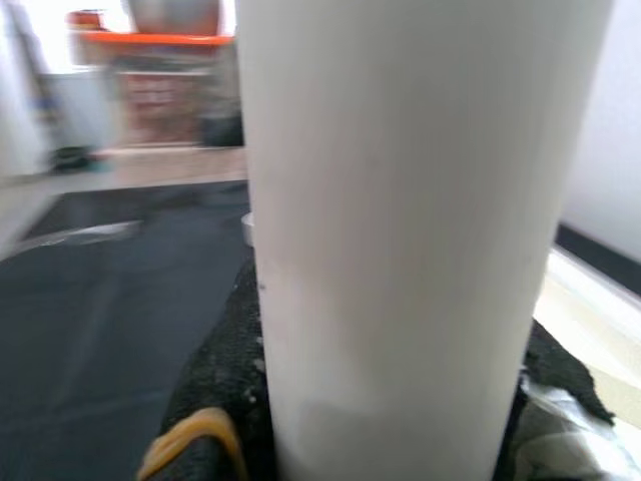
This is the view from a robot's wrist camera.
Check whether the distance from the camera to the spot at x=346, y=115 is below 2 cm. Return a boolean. false
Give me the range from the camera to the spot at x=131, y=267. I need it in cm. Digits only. 46.9
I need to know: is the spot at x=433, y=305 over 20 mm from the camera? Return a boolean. true
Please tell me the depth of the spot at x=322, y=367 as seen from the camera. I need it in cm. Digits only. 6.1
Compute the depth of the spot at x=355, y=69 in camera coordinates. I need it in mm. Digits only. 46
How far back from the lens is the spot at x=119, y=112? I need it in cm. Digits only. 95.7
